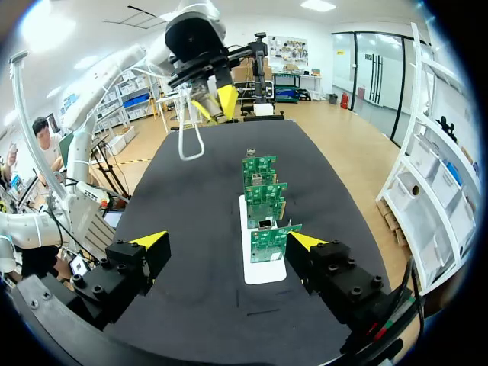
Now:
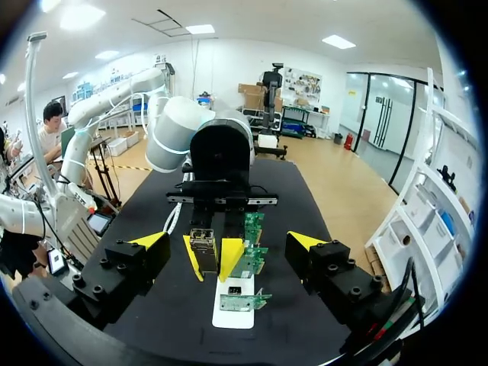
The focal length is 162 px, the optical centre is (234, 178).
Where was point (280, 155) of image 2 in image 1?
[280, 120]
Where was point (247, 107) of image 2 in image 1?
[237, 80]
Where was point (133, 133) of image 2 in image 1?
[128, 128]
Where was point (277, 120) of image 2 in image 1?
[270, 88]
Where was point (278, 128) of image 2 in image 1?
[272, 96]
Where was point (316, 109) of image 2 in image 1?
[306, 72]
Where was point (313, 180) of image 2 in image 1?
[315, 140]
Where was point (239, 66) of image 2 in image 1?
hidden
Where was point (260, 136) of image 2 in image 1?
[255, 105]
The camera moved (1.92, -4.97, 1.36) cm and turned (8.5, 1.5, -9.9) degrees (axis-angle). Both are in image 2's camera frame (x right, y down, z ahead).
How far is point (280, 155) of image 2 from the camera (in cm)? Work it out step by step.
Same point in image 1: (280, 120)
Lens distortion: small
Without the rotation = (280, 120) rotated by (-8.5, -1.5, 9.9) degrees = (281, 154)
Disparity in x = 281 - 280 = 1 px, too small to triangulate
Depth ~ 268.3 cm
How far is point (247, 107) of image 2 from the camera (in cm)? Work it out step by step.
Same point in image 1: (237, 80)
Lens distortion: too large to triangulate
Depth ~ 368.0 cm
